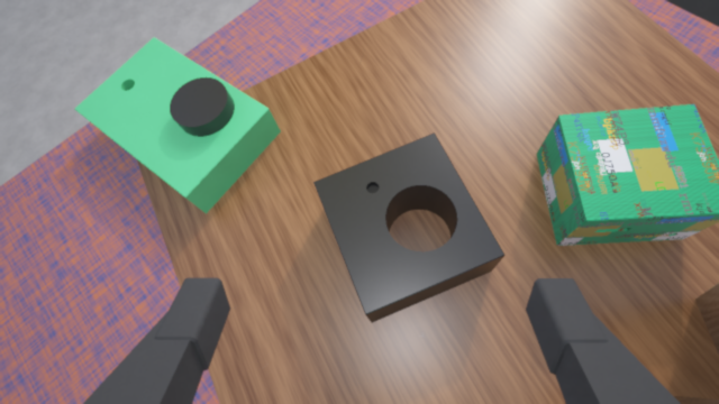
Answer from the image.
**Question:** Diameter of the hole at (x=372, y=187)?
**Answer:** Roughly 0.7 centimeters.

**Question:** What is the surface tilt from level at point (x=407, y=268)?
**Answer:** Roughly 0°.

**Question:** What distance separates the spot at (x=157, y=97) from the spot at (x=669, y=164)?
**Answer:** Roughly 29.8 centimeters.

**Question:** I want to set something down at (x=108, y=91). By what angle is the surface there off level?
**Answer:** Roughly 0°.

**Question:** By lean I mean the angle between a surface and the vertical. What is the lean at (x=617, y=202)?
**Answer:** Roughly 90°.

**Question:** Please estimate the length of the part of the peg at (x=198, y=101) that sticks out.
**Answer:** Roughly 1.1 centimeters.

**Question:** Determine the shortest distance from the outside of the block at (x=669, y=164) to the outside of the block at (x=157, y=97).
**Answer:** Roughly 16.8 centimeters.

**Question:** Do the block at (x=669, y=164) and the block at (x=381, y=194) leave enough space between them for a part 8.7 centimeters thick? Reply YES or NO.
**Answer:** NO.

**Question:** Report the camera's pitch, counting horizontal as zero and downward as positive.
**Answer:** Roughly 66°.

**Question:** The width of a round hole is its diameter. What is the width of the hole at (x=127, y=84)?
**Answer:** Roughly 1.0 centimeters.

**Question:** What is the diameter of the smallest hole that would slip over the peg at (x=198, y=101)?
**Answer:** Roughly 3.7 centimeters.

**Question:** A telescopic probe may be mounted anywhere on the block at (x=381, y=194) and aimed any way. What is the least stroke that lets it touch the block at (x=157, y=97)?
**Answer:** Roughly 6.1 centimeters.

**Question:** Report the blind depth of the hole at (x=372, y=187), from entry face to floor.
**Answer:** Roughly 0.5 centimeters.

